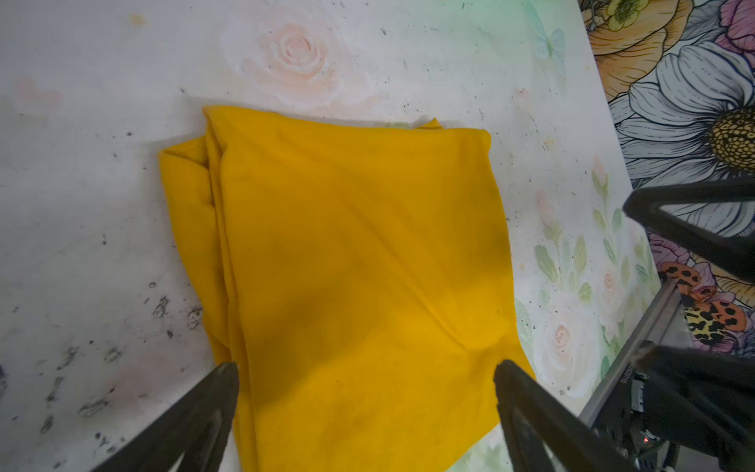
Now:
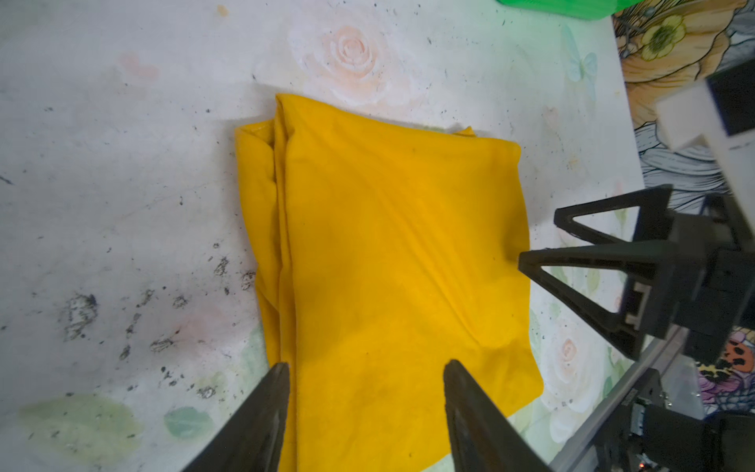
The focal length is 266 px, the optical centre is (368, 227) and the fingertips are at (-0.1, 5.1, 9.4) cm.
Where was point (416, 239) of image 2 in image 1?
[384, 247]
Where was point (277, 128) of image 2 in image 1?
[210, 145]
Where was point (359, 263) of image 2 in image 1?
[320, 283]
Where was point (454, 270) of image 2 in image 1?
[430, 273]
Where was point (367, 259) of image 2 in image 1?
[329, 276]
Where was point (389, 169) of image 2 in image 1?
[347, 175]
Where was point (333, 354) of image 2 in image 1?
[296, 390]
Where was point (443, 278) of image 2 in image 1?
[418, 285]
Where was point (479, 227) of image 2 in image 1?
[453, 225]
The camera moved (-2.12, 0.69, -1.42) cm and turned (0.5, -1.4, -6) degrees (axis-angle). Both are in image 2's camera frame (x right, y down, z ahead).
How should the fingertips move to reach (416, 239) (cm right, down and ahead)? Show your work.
Same point in image 1: (384, 247)
Lens distortion: small
With the camera's turn undone = (384, 247) rotated by (-0.5, 1.4, 6) degrees = (388, 251)
Disparity in x = 388 - 416 = -28 px
Pixels from centre = 388 - 368 = 20 px
Depth = (focal length * move right - pixels from centre * move ahead) / disparity = (266 * (-2.12) - 20 * (-1.42)) / (-28) = (-563.92 - (-28.4)) / (-28) = -535.52 / (-28) = 19.1 cm
Right of the camera = (x - centre x) * depth / focal length = (416 - 368) * 19.1 / 266 = 3.4 cm
Down from the camera = (y - centre y) * depth / focal length = (239 - 227) * 19.1 / 266 = 0.9 cm
Offset = (right, down, depth) - fingertips = (3.4, 0.9, 19.1) - (-0.1, 5.1, 9.4) = (3.5, -4.2, 9.7) cm
Would the fingertips close on that exact spot? no
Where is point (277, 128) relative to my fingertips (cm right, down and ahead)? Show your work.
Same point in image 1: (210, 145)
Lens distortion: small
With the camera's turn undone = (210, 145) rotated by (-0.5, 1.4, 6) degrees = (228, 133)
Disparity in x = 228 - 277 = -49 px
Pixels from centre = 228 - 368 = -140 px
Depth = (focal length * move right - pixels from centre * move ahead) / disparity = (266 * (-2.12) - (-140) * (-1.42)) / (-49) = (-563.92 - 198.8) / (-49) = -762.72 / (-49) = 15.6 cm
Right of the camera ≈ -5.3 cm
Down from the camera ≈ -5.4 cm
Offset = (right, down, depth) - fingertips = (-5.3, -5.4, 15.6) - (-0.1, 5.1, 9.4) = (-5.2, -10.5, 6.2) cm
Would the fingertips close on that exact spot? no
